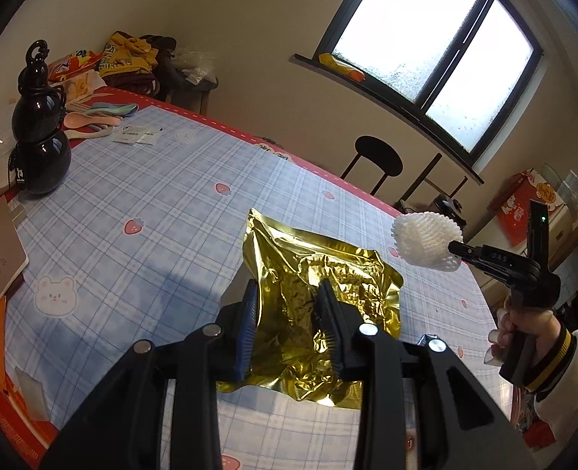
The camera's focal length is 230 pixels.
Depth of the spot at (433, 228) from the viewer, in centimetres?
28.6 centimetres.
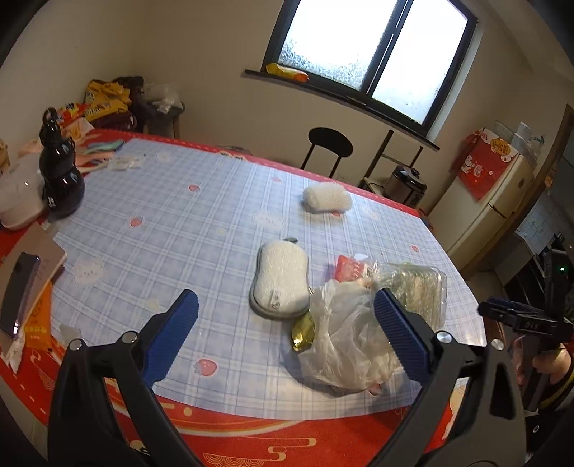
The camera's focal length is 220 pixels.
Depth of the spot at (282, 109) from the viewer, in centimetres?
120.7 centimetres.
